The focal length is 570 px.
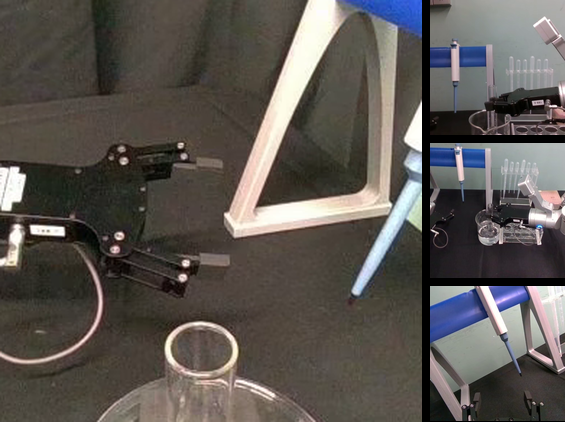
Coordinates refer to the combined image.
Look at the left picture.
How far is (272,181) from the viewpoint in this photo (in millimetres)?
606

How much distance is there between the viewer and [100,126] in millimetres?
693

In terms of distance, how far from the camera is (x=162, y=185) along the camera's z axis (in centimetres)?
58.4

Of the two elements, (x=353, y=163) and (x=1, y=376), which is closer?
(x=1, y=376)

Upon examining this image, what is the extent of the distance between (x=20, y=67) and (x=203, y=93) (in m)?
0.246

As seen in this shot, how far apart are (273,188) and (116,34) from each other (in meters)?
0.312

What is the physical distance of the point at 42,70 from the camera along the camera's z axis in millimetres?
712

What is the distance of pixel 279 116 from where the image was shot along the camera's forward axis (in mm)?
464

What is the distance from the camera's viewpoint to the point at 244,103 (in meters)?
0.776

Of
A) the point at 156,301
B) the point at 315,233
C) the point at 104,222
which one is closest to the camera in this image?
the point at 104,222

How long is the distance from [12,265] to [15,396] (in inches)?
3.68

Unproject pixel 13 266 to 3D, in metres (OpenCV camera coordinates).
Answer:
(-0.114, 0.032, 0.319)

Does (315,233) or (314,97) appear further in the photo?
(314,97)

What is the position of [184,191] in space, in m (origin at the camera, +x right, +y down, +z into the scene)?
(-0.028, -0.019, 0.576)

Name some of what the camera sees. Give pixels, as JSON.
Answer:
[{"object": "test tube", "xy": [203, 382]}, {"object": "beaker", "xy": [294, 412]}]

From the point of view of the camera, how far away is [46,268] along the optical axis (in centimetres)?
45.2

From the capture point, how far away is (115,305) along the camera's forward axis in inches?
16.84

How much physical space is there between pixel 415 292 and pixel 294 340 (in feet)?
0.401
